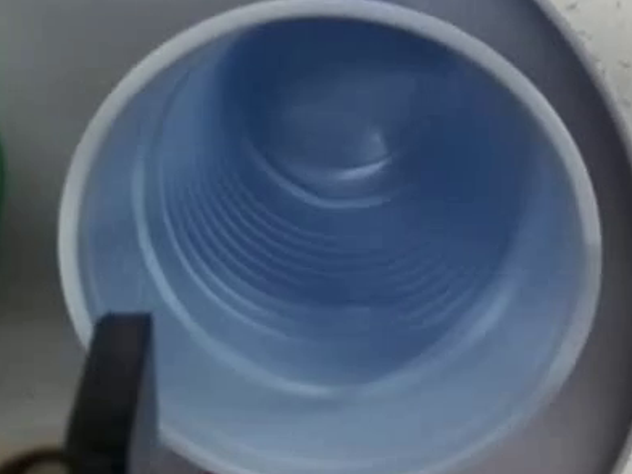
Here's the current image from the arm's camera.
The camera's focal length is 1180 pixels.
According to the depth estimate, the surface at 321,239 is 292 millimeters from the camera.
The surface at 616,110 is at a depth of 295 millimeters.
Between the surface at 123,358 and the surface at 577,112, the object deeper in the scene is the surface at 577,112.
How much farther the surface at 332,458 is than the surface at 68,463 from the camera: 109 millimeters.
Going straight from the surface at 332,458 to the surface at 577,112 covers 127 millimeters.
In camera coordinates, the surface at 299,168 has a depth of 308 millimeters.
